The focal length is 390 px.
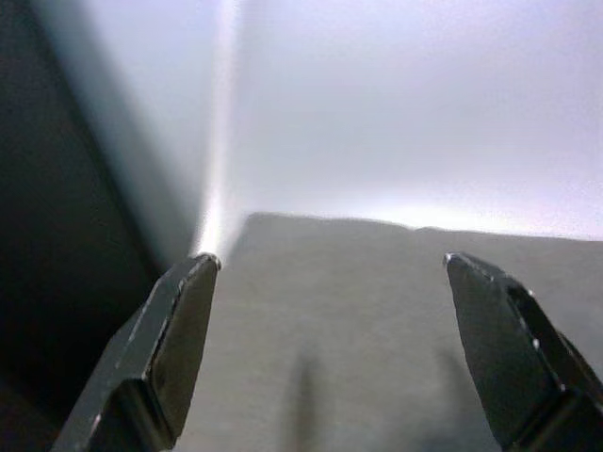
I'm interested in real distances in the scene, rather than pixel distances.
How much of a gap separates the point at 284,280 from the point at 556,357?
259 mm

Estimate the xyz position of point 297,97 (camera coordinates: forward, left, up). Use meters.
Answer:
(0.358, 0.007, 0.119)

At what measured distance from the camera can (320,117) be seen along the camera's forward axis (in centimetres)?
36.7

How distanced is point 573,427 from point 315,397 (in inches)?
7.08

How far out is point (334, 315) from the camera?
0.279 meters

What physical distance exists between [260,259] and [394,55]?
0.718 ft

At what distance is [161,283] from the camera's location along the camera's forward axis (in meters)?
0.083

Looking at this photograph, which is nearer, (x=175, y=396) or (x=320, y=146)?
(x=175, y=396)

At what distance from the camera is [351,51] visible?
342mm

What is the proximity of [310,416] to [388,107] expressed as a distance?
27.3 centimetres

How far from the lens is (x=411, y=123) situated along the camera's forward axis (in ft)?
1.198

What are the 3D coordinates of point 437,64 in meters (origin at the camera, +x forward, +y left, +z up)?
(0.342, -0.119, 0.144)

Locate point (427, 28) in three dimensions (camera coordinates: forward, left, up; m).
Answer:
(0.331, -0.106, 0.171)

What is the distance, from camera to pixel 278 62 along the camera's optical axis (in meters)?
0.344

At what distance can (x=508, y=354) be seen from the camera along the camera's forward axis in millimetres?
79

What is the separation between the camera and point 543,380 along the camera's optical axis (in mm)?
69

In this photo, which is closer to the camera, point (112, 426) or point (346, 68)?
point (112, 426)

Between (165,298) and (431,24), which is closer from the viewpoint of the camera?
(165,298)

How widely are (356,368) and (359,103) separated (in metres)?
0.239

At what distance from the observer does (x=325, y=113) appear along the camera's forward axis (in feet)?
1.198

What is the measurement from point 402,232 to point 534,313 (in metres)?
0.294
